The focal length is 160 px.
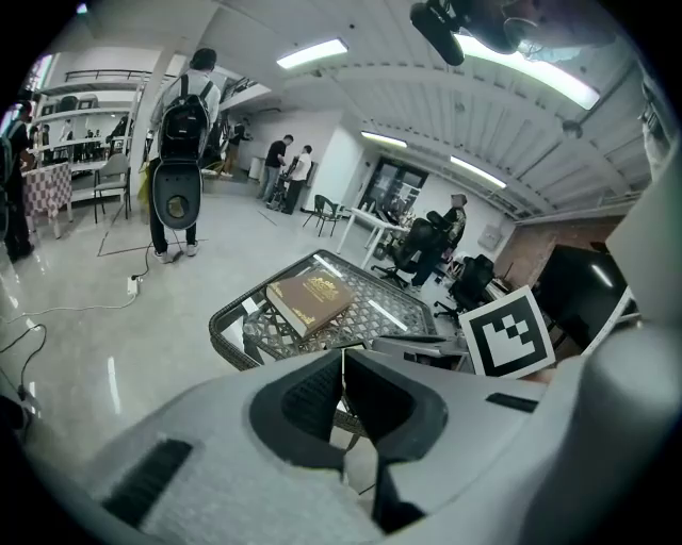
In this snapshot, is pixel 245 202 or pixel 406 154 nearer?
pixel 245 202

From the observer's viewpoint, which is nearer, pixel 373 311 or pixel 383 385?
pixel 383 385

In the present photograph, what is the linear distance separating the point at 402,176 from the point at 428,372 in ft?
18.180

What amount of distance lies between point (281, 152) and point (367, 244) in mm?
2808

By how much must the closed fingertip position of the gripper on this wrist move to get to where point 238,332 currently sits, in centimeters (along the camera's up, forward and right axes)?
(-7.3, 17.6, -21.6)

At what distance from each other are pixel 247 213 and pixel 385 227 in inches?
91.33

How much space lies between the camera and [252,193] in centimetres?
347.0

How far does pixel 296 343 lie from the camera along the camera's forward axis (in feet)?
1.087

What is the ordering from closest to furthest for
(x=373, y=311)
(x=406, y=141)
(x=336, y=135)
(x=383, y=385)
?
(x=383, y=385), (x=373, y=311), (x=406, y=141), (x=336, y=135)

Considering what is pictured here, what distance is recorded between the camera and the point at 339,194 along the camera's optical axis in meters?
4.438

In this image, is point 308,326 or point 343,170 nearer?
point 308,326

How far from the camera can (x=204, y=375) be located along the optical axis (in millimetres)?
580

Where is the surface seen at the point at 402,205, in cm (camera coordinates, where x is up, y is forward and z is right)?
(141.1, 323.1, 134.3)

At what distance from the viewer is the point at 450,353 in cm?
11.6

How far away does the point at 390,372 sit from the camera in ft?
0.229

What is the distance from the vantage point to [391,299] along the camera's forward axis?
2.189ft

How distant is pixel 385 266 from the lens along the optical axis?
2894 mm

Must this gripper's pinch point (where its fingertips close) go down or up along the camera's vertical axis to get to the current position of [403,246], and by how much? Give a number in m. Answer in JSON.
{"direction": "up", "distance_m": 0.365}

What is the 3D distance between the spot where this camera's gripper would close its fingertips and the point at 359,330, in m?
0.359

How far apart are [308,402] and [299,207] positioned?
14.313ft

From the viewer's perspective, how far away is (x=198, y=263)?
1.165m

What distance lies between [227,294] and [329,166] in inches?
151.50

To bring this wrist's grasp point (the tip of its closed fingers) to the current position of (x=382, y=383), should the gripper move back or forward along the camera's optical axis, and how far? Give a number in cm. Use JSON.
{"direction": "back", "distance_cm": 4.3}

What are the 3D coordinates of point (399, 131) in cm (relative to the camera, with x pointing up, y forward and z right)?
(328.3, 295.8, 137.9)

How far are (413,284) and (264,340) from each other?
8.486ft

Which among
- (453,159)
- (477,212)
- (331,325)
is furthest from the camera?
(477,212)

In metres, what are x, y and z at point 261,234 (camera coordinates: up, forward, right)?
(0.503, 2.081, -1.091)
